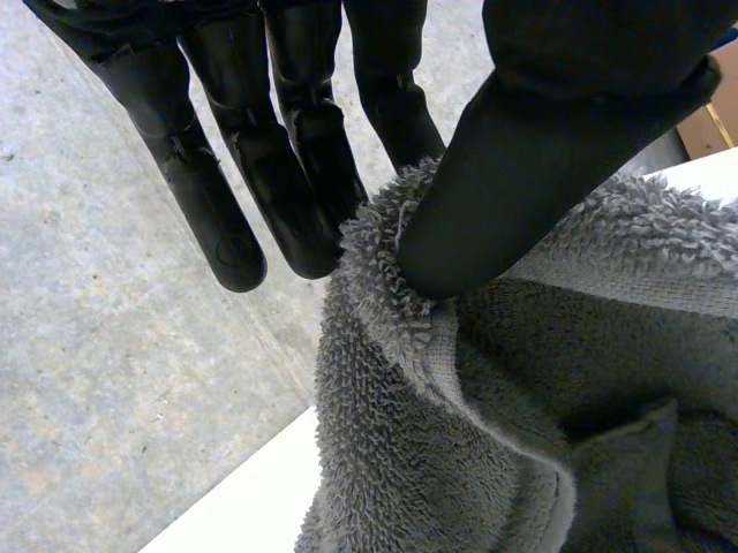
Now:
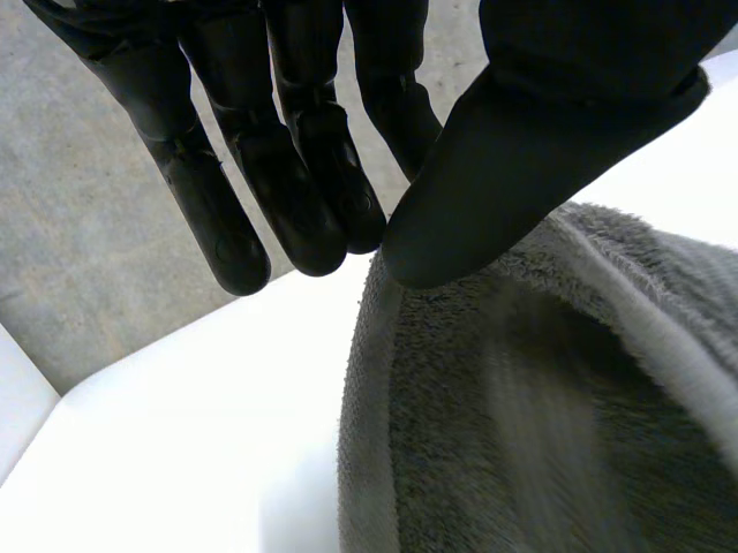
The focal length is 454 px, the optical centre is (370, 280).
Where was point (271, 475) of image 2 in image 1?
out of view
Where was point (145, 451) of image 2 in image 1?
out of view
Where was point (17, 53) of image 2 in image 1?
out of view
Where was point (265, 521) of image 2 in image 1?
out of view
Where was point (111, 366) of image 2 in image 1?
out of view
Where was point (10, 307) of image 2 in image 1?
out of view
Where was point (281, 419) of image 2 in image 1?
out of view
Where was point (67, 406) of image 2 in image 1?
out of view
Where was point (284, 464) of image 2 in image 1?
out of view
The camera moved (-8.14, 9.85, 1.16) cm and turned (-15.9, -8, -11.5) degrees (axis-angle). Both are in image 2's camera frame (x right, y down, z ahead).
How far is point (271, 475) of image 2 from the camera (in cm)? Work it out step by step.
In image 1: out of view, so can't triangulate
Depth ~ 26.7 cm
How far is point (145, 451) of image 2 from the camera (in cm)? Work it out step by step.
In image 1: out of view, so can't triangulate
Depth ~ 35.6 cm
